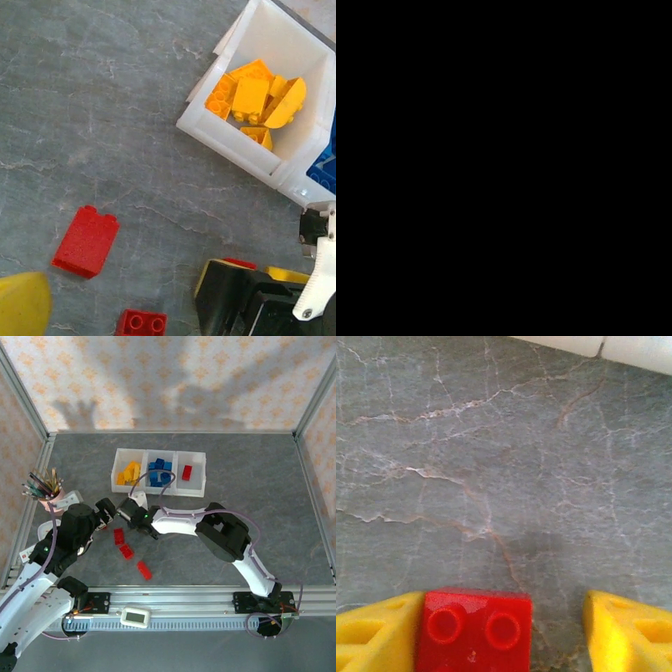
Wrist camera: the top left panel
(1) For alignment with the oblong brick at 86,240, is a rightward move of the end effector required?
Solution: Nope
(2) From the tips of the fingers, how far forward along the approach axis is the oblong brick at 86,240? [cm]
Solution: 11.5
